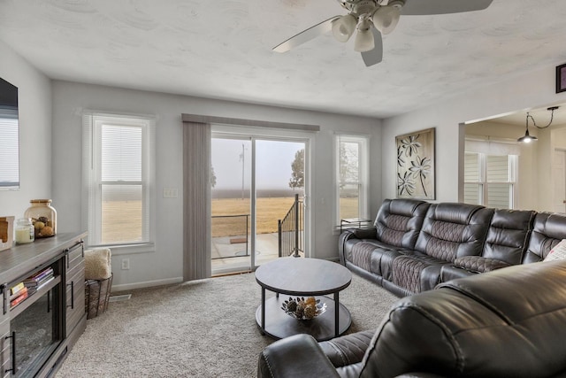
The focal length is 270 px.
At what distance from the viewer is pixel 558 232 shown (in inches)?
92.3

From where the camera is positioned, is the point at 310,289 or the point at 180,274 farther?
the point at 180,274

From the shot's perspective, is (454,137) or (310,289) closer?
(310,289)

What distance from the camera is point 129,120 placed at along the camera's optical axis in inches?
133

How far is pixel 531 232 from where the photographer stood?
2.57 metres

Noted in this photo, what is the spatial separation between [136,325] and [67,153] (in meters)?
2.12

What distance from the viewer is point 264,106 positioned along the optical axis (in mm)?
4062

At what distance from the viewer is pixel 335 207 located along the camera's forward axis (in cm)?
460

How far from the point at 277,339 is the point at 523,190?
5872mm

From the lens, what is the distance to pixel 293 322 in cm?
237

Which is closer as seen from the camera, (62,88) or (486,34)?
(486,34)

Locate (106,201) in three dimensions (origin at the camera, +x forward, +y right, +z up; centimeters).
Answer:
(332, -218, -15)

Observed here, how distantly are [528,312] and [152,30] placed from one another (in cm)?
261

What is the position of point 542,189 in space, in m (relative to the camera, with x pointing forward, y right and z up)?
(5.36, 5.18, -0.02)

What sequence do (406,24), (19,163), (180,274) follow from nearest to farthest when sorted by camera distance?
(406,24)
(19,163)
(180,274)

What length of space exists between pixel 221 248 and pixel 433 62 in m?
3.49

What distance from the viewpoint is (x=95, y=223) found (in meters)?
3.25

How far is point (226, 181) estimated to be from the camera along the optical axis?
393 cm

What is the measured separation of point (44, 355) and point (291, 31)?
9.42 feet

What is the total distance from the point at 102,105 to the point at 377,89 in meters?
3.39

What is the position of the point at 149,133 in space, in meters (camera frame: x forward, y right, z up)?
(3.43, -1.70, 0.71)

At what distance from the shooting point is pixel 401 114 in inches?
180

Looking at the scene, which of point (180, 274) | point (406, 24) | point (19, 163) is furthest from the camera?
point (180, 274)
